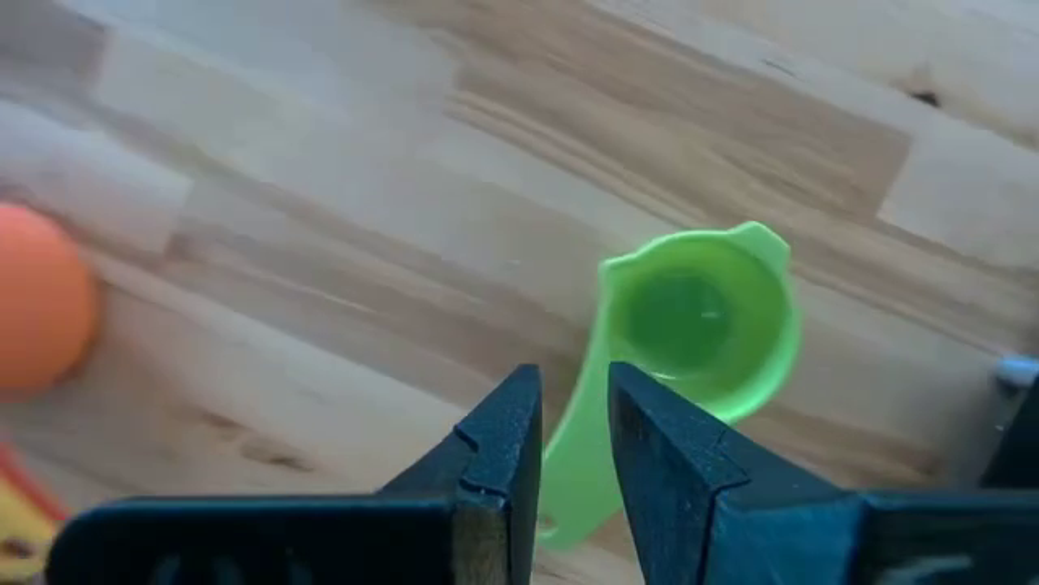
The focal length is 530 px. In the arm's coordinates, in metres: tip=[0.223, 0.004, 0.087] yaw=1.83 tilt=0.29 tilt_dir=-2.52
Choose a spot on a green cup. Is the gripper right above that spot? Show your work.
Green cup: at (698, 325)
Going straight down, the gripper lands at: (583, 317)
Gap right in the picture ≈ 0.041 m
Gap up in the picture ≈ 0.000 m
Picture right, in the arm's axes = (cos(yaw), sin(yaw)) = (cos(1.83), sin(1.83)) = (-0.256, 0.967)
Picture up, in the arm's axes = (-sin(yaw), cos(yaw)) = (-0.967, -0.256)
Move = gap right × picture right + gap up × picture up = 0.041 × (-0.256, 0.967) + 0.000 × (-0.967, -0.256) = (-0.010, 0.040) m
Target = tip + move = (0.223, 0.004) + (-0.010, 0.040) = (0.213, 0.044) m
Length of the move = √((-0.010)² + 0.040²) = 0.041 m
Lined up (within 0.02 m)? 0.041 ≥ 0.02, so no
